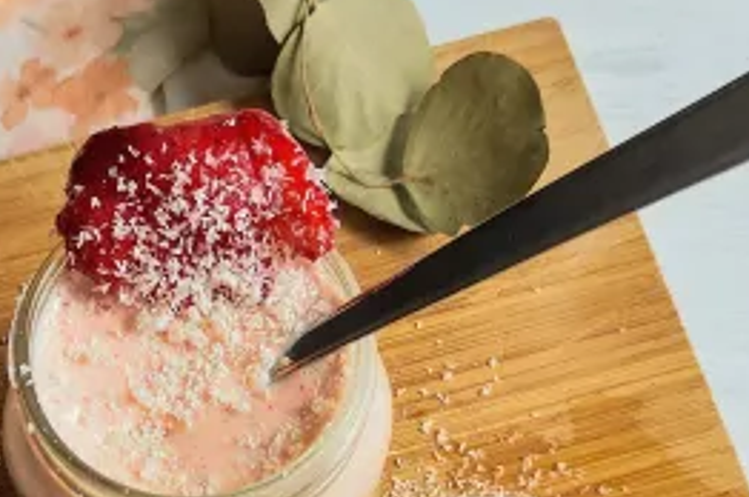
### Please tell me the depth of the red strawberry at (192, 207) as seen from the camera. Report lengths in meters.
approximately 0.500 m

### Please tell me the depth of the spot at pixel (310, 278) as seen from the camera. Report lengths in meters.
approximately 0.512 m

### Please tell me the depth of the jar of dessert with strawberry at (192, 381) as seen from the camera. Report lengths in meters.
approximately 0.509 m

